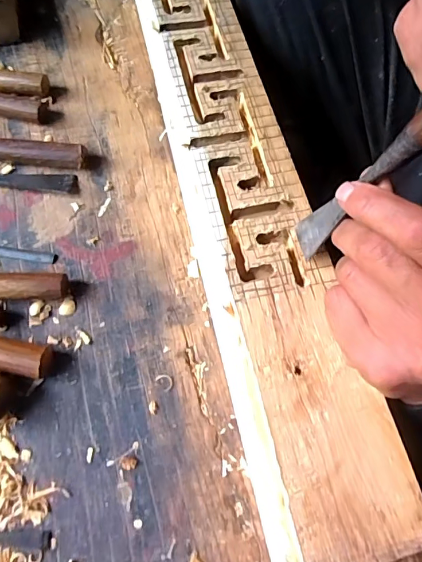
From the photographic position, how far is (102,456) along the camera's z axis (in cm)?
27.7

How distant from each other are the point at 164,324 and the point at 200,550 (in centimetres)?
12.0

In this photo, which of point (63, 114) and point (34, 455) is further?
point (63, 114)

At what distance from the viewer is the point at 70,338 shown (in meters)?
0.29

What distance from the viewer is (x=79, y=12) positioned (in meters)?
0.37

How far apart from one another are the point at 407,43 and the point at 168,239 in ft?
0.65

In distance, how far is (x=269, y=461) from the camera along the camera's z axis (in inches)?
10.27

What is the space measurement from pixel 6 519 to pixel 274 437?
154 mm

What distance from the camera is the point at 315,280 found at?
0.28m

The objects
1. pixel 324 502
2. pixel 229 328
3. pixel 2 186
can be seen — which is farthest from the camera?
pixel 2 186

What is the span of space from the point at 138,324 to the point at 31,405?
7.9 cm

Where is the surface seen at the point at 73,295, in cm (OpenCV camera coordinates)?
(-9.4, 0.7, 29.9)

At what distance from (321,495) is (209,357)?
93mm

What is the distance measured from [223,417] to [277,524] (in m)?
0.06

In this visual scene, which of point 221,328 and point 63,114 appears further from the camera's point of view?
point 63,114

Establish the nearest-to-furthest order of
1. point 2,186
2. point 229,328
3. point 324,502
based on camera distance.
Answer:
point 324,502 < point 229,328 < point 2,186

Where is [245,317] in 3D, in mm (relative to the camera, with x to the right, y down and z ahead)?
(20, 19, 272)

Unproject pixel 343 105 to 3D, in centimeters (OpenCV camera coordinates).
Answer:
(13.2, -17.6, 41.4)

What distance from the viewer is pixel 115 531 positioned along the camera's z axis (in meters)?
0.27

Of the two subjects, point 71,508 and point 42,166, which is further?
point 42,166

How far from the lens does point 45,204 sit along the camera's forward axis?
31.5cm

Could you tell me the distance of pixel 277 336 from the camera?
0.890 feet

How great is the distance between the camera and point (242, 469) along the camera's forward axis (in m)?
0.28
